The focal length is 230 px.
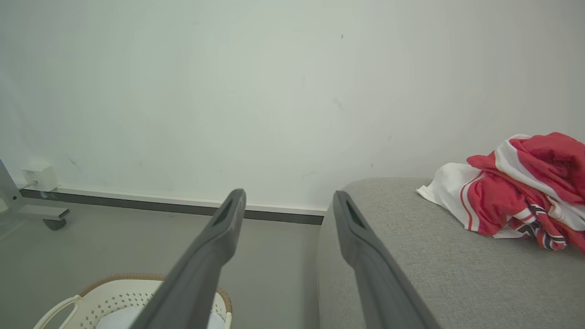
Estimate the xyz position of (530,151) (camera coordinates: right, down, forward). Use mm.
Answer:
(298, -38, 262)

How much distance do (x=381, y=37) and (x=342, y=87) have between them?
143mm

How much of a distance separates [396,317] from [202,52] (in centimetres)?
68.4

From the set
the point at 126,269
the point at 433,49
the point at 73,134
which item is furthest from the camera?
the point at 73,134

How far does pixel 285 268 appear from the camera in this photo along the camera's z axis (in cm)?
66.2

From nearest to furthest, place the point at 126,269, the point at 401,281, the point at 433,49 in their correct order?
the point at 401,281 < the point at 433,49 < the point at 126,269

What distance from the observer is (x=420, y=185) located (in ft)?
1.336

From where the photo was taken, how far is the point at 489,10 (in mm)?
476

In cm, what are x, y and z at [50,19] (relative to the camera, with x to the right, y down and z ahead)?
(-64.3, -43.5, 54.0)

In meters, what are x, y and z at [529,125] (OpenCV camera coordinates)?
(0.675, -0.160, 0.593)

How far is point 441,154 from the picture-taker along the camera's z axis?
2.174 feet

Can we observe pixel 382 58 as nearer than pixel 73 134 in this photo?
Yes

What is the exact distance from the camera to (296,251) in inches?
28.19

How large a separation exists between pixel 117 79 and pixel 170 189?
371mm

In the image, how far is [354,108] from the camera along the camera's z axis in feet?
2.019

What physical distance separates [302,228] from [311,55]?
21.56 inches

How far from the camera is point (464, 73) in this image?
0.547m

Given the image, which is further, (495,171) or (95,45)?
(95,45)

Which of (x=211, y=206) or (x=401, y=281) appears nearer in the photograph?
(x=401, y=281)

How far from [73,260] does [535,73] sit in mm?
1376

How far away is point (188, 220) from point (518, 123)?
1084mm

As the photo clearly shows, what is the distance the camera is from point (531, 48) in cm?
50.2

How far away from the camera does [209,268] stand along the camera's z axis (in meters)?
0.073
